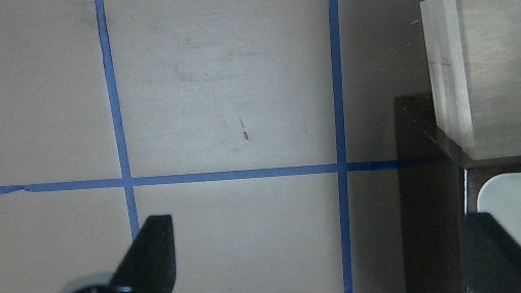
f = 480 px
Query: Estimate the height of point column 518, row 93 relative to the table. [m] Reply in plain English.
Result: Its height is 0.129 meters.
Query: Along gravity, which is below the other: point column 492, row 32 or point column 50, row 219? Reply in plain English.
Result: Point column 50, row 219 is lower.
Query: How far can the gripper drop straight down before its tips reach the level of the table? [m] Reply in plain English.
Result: The tips are 0.353 meters up.
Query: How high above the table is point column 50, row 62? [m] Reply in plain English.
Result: It's 0.000 meters up.
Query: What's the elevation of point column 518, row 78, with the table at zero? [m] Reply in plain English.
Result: Its height is 0.127 meters.
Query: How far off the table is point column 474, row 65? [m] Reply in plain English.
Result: Its height is 0.125 meters.
